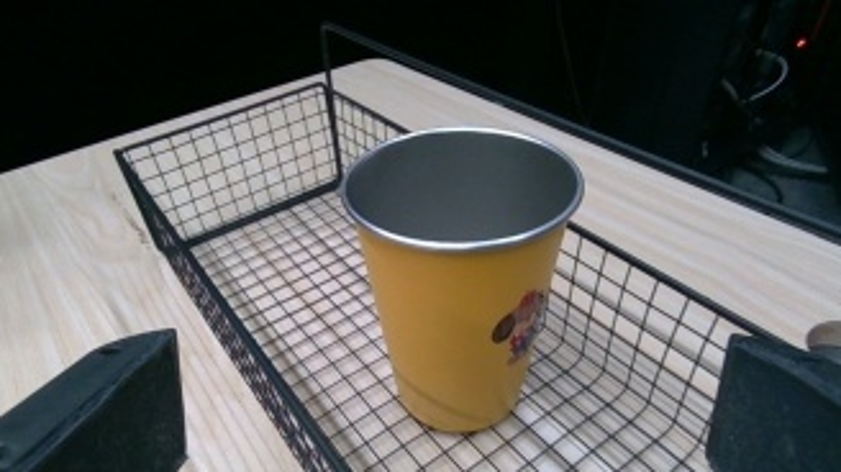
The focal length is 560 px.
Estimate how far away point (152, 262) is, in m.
0.376
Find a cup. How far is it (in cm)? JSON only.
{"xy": [462, 196], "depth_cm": 24.8}
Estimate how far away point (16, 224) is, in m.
0.426
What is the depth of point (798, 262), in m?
0.326
